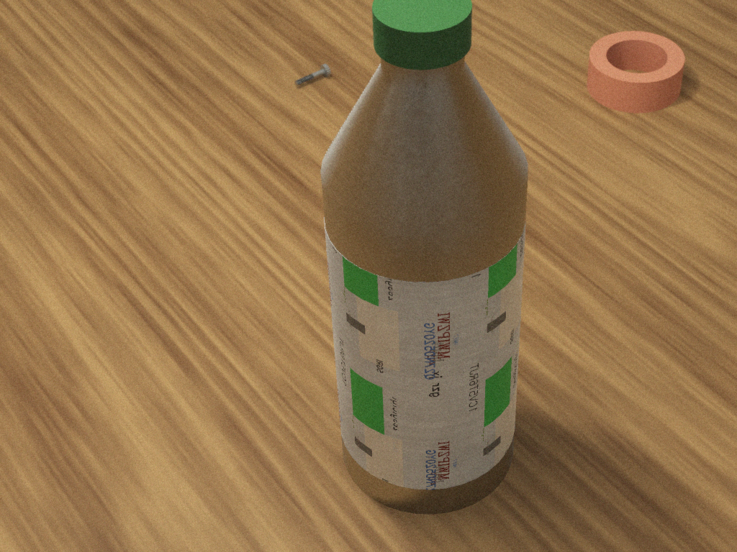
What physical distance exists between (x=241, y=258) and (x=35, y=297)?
0.096 metres

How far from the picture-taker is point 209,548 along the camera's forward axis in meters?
0.503

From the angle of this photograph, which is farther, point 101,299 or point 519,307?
point 101,299

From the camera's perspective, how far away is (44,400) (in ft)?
1.844

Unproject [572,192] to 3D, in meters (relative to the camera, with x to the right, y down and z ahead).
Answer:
(0.100, -0.041, 0.652)

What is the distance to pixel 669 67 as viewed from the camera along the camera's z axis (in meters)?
0.695

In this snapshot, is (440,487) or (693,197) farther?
(693,197)

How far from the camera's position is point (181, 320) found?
0.595 metres

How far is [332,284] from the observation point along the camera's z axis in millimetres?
460

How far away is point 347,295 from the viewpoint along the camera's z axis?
451mm

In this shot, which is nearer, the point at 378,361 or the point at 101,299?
the point at 378,361

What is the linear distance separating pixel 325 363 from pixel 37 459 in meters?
0.125

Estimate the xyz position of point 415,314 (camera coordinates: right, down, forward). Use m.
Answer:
(0.016, 0.013, 0.440)

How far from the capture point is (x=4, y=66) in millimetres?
755

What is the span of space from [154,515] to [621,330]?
0.215 m

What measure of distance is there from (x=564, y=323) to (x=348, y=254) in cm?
17.6

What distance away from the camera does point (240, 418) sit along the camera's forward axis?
550mm
